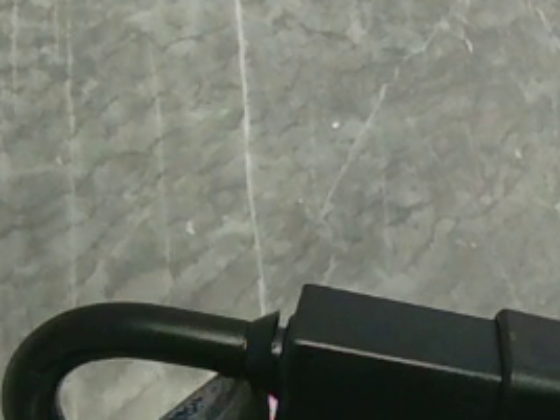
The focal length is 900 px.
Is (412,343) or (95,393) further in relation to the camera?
(95,393)

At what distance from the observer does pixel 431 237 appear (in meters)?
0.439

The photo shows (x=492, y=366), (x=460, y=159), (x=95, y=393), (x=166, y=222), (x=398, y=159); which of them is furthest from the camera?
(x=460, y=159)

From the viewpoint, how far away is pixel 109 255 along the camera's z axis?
337 millimetres

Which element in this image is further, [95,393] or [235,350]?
[95,393]

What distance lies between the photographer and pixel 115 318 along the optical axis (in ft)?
0.449

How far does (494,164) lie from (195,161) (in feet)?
0.618

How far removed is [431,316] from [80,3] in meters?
0.267

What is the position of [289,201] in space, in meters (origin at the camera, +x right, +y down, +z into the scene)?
(0.006, -0.003, 0.393)

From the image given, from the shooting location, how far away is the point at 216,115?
0.386 metres

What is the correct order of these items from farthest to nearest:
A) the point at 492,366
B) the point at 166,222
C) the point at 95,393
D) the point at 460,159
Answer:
1. the point at 460,159
2. the point at 166,222
3. the point at 95,393
4. the point at 492,366

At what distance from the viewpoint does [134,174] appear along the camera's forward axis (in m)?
0.354

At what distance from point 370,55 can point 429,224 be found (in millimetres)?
89

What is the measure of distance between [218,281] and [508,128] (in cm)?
22.6

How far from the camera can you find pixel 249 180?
385 mm

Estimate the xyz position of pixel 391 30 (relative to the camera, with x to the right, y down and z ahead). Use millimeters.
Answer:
(59, -93, 472)

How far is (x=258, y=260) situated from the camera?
374 millimetres

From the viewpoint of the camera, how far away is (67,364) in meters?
0.141

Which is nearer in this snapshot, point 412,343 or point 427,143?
point 412,343

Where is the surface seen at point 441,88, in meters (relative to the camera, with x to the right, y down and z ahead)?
(0.087, -0.065, 0.483)

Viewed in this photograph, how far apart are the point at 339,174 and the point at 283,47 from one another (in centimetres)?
6.2

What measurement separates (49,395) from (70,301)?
180 millimetres

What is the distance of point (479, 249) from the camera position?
0.458m
